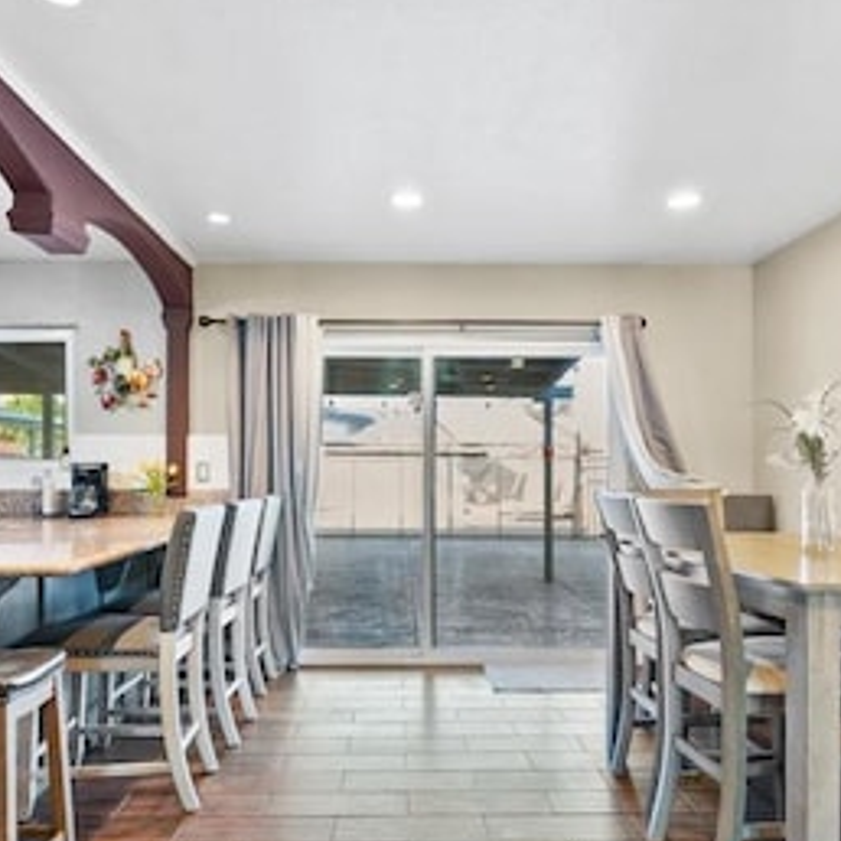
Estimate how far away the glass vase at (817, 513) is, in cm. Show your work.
Edge pixels: (816, 481), (816, 555)
Actual size: about 24.0 cm
Apparent size = 555 - 481 = 74 px
Focal length: about 850 px
Depth = focal length * actual size / apparent size = 850 * 24.0 / 74 = 275.7 cm
